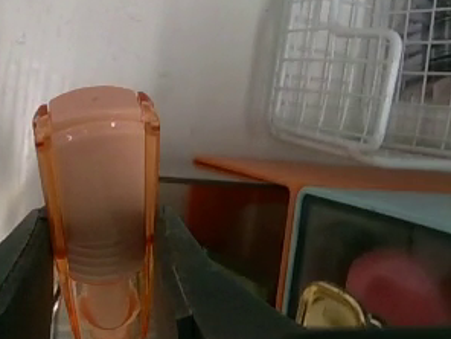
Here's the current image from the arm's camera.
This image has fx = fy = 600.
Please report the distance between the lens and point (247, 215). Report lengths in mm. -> 240 millimeters
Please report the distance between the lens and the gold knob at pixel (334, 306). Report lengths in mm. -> 168 millimeters
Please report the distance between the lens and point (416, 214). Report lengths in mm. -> 163 millimeters
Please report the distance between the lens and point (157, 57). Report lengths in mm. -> 253 millimeters
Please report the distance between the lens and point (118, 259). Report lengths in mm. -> 140 millimeters
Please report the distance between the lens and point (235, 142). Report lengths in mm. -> 279 millimeters
